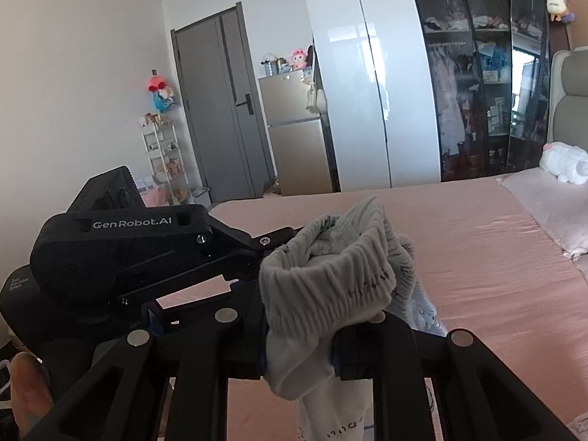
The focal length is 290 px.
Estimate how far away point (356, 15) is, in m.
1.66
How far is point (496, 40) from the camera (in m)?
1.47
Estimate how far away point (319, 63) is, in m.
1.84
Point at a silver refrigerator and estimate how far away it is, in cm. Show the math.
Position in the image: (296, 129)
Edges: (270, 140), (324, 129)
Span in the image = sqrt((324 - 270)^2 + (140 - 129)^2) = 55 px
Actual span: about 41.9 cm
Distance from the camera = focal length * actual span / span in the image = 290 * 41.9 / 55 = 220.9 cm
